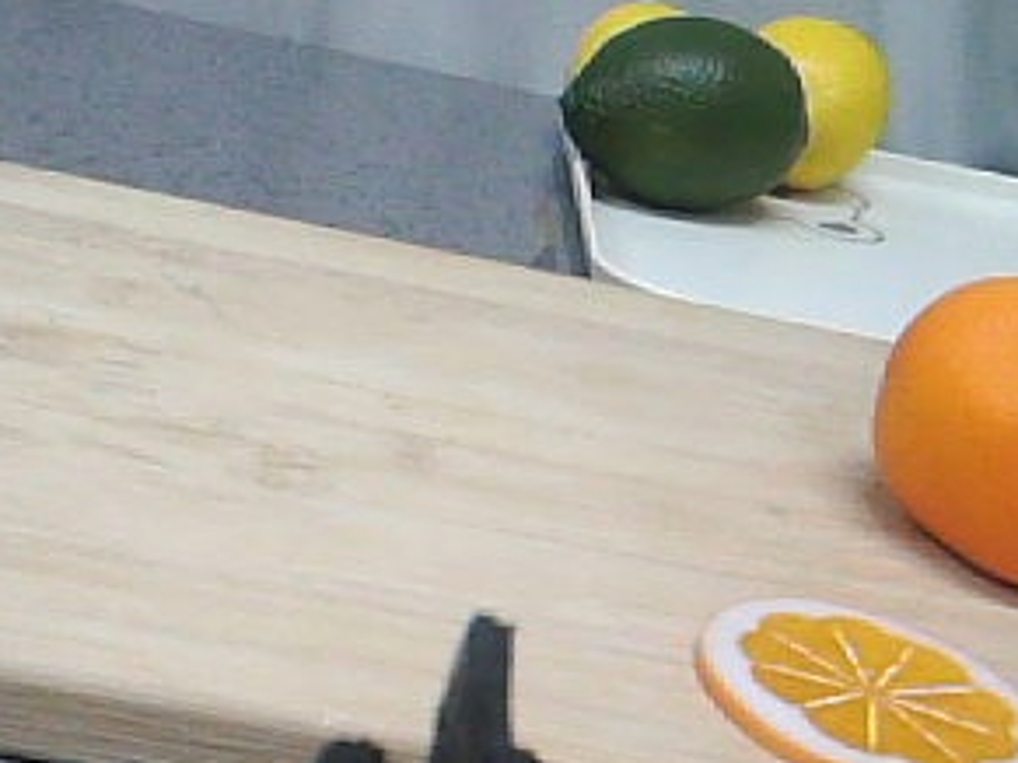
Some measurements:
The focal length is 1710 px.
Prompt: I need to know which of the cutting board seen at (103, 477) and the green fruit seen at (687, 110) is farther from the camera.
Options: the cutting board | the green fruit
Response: the green fruit

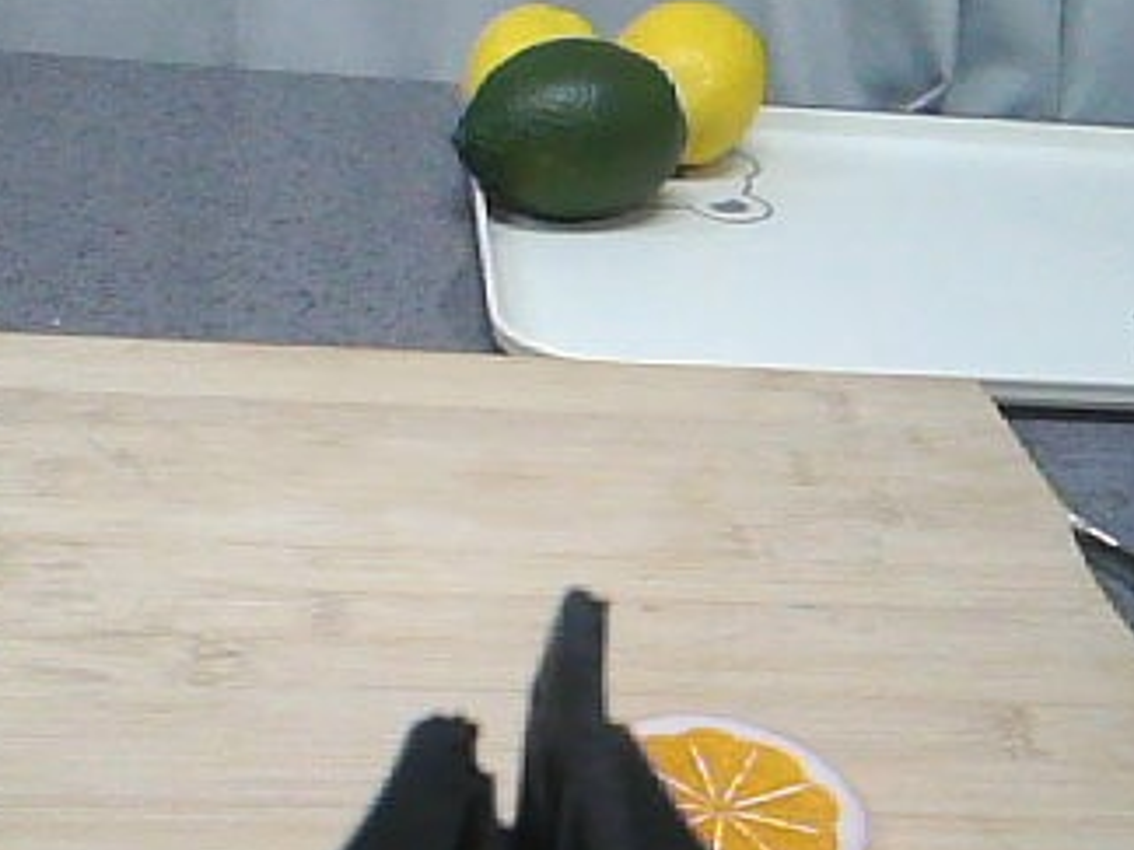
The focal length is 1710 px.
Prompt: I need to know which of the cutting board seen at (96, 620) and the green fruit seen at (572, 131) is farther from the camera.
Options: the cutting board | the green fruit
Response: the green fruit

